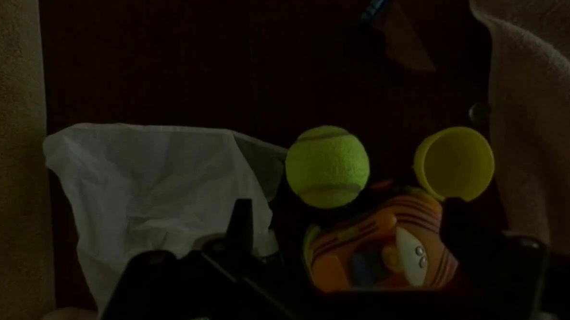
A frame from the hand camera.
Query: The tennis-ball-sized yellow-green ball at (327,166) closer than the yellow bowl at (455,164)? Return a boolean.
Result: True
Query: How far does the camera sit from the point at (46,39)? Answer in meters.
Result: 0.290 meters.
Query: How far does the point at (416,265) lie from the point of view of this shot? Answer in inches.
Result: 9.8 inches.
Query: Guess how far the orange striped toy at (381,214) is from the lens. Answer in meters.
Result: 0.265 meters.
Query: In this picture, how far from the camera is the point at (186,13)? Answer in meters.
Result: 0.294 meters.
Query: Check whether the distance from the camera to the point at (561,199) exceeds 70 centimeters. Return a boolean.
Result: False
